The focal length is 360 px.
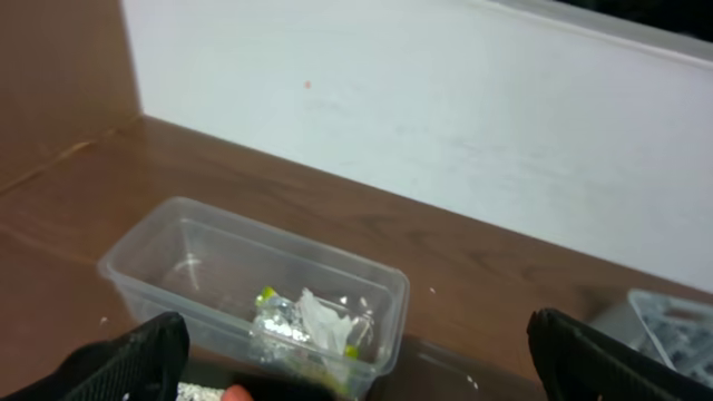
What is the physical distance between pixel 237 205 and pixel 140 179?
17.1 cm

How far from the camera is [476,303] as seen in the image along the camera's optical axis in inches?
21.69

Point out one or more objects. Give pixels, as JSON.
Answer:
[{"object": "clear box", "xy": [223, 251]}]

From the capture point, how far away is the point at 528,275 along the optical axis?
61.9cm

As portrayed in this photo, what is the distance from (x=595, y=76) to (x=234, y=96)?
60.0cm

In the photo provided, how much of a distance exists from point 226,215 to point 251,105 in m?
0.306

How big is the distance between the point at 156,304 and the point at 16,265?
232 mm

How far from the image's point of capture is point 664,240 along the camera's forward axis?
25.23 inches

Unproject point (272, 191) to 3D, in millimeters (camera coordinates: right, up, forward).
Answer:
(-157, 18, 652)

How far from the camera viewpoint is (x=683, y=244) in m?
0.638

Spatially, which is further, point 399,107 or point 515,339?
point 399,107

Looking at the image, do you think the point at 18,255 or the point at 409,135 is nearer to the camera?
the point at 18,255

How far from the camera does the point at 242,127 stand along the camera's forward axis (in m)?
0.716

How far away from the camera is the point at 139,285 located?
0.358 meters

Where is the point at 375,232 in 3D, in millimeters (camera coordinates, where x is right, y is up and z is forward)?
(28, -54, 624)

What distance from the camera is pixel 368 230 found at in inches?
24.62

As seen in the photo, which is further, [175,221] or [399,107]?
[399,107]

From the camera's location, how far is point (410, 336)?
1.587 ft
